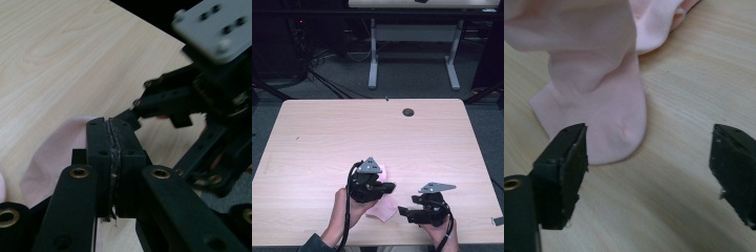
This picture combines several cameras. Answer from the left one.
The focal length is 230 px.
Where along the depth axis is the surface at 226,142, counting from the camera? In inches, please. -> ~6.5 inches
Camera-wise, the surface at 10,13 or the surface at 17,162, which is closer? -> the surface at 17,162
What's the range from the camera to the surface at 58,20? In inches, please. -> ~13.3 inches
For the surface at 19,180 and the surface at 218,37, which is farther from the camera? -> the surface at 19,180
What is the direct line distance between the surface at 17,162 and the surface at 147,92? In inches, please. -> ~5.5 inches
